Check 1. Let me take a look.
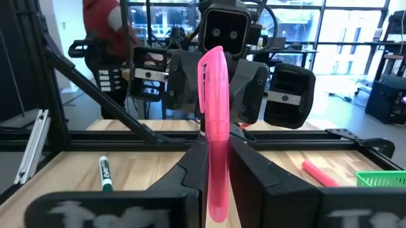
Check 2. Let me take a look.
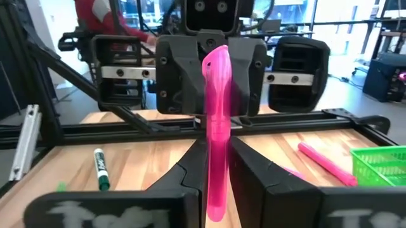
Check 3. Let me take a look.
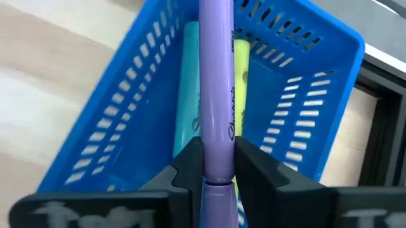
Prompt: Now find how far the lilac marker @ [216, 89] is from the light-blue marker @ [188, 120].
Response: 0.046 metres.

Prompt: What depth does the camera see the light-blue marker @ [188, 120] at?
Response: 0.133 metres.

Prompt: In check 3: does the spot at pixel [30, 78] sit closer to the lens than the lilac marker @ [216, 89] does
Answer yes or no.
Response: No.

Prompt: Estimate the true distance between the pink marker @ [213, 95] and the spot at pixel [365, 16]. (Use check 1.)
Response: 5.566 metres.

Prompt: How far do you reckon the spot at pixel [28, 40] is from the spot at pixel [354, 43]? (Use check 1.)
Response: 5.291 metres.

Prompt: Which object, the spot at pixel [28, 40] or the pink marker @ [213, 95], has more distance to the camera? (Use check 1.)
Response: The spot at pixel [28, 40].

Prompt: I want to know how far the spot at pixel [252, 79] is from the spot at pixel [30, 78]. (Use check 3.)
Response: 0.160 metres.

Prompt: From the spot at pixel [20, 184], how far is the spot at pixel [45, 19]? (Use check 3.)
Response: 0.115 metres.

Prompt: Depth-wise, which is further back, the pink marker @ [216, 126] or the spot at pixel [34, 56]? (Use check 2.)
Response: The spot at pixel [34, 56].

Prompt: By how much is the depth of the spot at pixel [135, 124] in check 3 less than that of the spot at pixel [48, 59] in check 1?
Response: 0.263 metres.

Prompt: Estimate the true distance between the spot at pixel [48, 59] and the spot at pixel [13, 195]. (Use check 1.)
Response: 0.256 metres.

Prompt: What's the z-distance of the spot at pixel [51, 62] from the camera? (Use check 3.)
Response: 0.144 metres.

